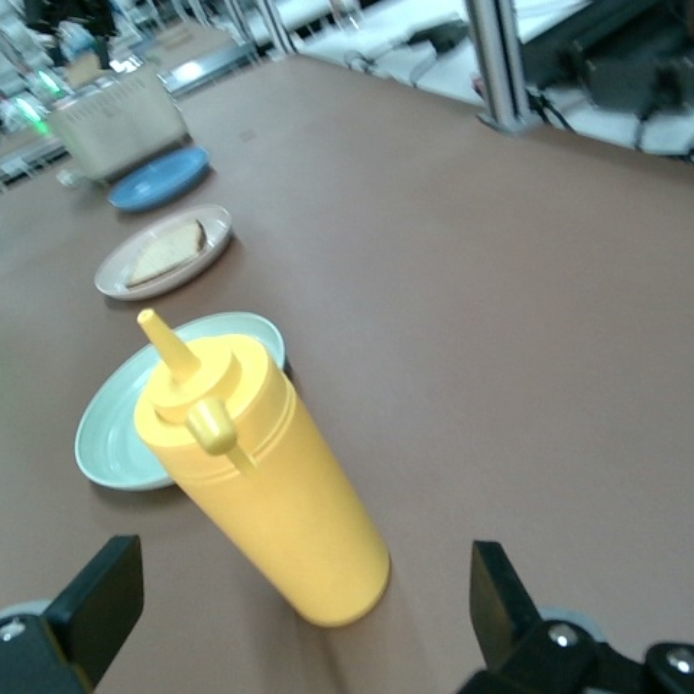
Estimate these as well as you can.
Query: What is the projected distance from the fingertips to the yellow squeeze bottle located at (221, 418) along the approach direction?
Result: 0.044 metres
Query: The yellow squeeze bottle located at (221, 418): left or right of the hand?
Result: left
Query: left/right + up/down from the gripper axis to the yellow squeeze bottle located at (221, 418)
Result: left by 0.035 metres; up by 0.030 metres
